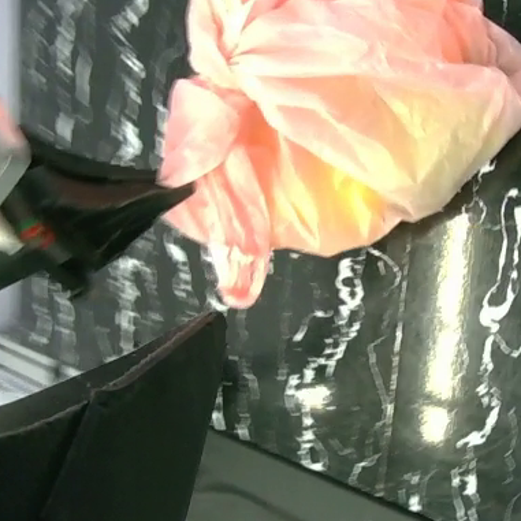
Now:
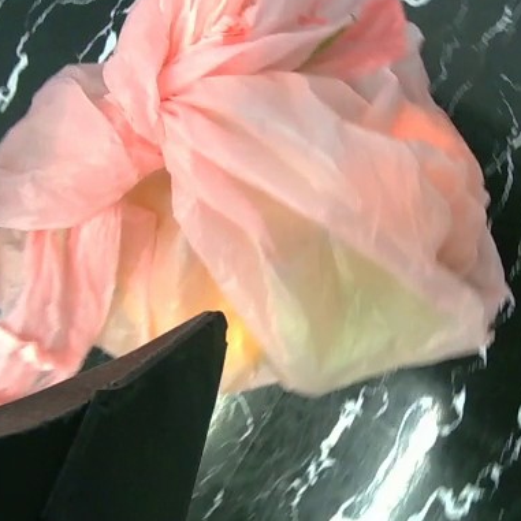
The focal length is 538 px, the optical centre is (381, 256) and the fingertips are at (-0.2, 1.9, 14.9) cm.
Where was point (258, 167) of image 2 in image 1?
[298, 62]
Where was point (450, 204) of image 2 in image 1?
[441, 14]
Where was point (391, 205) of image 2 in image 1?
[385, 34]
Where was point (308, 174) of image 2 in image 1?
[326, 47]
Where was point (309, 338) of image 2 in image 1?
[396, 163]
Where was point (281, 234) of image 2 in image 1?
[338, 100]
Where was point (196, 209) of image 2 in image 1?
[279, 112]
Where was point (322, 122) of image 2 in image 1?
[316, 9]
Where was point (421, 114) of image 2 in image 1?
out of view
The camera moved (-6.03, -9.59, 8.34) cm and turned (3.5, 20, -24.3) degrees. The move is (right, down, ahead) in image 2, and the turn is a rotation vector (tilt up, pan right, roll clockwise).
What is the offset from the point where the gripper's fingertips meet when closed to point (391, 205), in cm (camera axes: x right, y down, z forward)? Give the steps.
Same point in image 1: (385, 34)
Lens distortion: small
Without the rotation = (385, 34) rotated by (-3.5, -20, 24.3) degrees = (286, 47)
Shift in y = 47 - 205 = -158 px
Pixels from centre = 47 - 256 = -209 px
Depth = (focal length · move down - pixels from centre · move ahead) / shift = (538 · (-9.59) - (-209) · 8.34) / (-158) = (-5159.42 - (-1743.06)) / (-158) = -3416.36 / (-158) = 21.6 cm
Right of the camera = (x - centre x) · depth / focal length = (391 - 381) · 21.6 / 538 = 0.4 cm
Down from the camera = (y - centre y) · depth / focal length = (205 - 256) · 21.6 / 538 = -2.0 cm
Offset = (right, down, depth) - fingertips = (0.4, -2.0, 21.6) - (-0.2, 1.9, 14.9) = (0.6, -3.9, 6.7) cm
Between the fingers? no
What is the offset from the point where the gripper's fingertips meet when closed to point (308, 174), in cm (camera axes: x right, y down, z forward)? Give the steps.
Same point in image 1: (326, 47)
Lens distortion: small
Without the rotation = (326, 47) rotated by (-3.5, -20, 24.3) degrees = (224, 25)
Shift in y = 25 - 174 = -149 px
Pixels from centre = 25 - 256 = -231 px
Depth = (focal length · move down - pixels from centre · move ahead) / shift = (538 · (-9.59) - (-231) · 8.34) / (-149) = (-5159.42 - (-1926.54)) / (-149) = -3232.88 / (-149) = 21.7 cm
Right of the camera = (x - centre x) · depth / focal length = (308 - 381) · 21.7 / 538 = -2.9 cm
Down from the camera = (y - centre y) · depth / focal length = (174 - 256) · 21.7 / 538 = -3.3 cm
Offset = (right, down, depth) - fingertips = (-2.9, -3.3, 21.7) - (-0.2, 1.9, 14.9) = (-2.7, -5.2, 6.8) cm
Between the fingers? no
